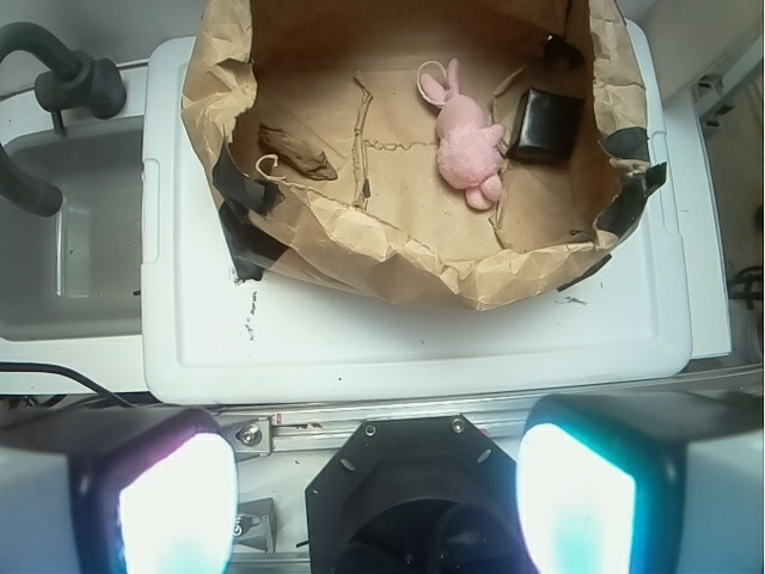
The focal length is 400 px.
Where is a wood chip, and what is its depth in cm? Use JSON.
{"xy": [300, 151], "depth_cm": 27.9}
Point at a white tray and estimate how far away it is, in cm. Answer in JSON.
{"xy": [420, 348], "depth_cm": 28.8}
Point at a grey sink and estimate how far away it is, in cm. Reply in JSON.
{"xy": [61, 240], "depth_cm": 35.8}
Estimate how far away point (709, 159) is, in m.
0.297
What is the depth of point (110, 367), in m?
0.311
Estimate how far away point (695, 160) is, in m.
0.296
